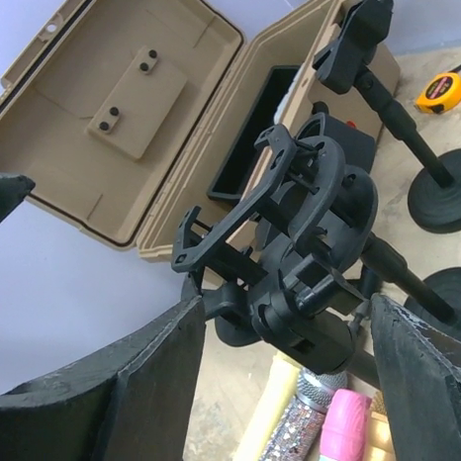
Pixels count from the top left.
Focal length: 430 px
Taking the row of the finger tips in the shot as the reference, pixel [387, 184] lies above it.
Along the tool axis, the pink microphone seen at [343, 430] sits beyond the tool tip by 4.9 cm.
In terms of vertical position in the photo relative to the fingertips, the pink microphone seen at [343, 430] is further down.
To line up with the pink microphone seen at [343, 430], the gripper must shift right.
